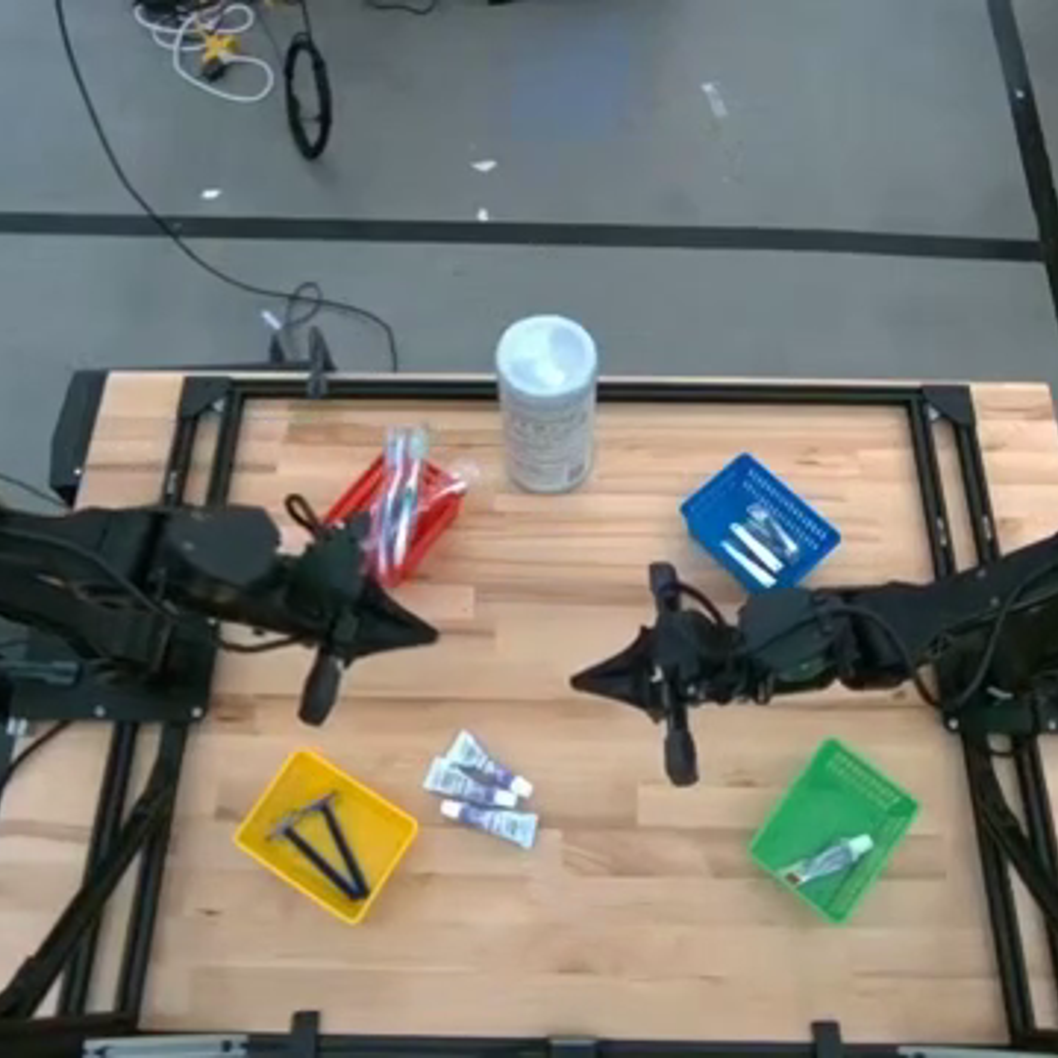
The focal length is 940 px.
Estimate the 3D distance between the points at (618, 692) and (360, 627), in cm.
21.7
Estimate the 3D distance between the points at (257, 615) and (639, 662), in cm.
31.1
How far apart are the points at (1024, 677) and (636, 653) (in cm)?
39.5
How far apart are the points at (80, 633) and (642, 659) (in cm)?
52.8
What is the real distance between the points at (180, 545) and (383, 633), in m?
0.178
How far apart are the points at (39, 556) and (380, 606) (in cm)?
25.6
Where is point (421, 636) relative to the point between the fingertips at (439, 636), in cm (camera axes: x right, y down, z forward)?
-1.3, -0.2, -1.5
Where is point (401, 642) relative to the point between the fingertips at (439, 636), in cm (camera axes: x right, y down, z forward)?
-3.0, 0.3, -1.7
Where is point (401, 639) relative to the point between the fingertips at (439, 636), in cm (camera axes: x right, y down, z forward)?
-2.9, 0.0, -2.3
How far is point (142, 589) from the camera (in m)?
0.687
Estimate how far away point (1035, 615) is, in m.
0.873
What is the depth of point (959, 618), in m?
0.708
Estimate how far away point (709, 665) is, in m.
0.719
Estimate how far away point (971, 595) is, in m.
0.707
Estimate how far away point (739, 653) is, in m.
0.748
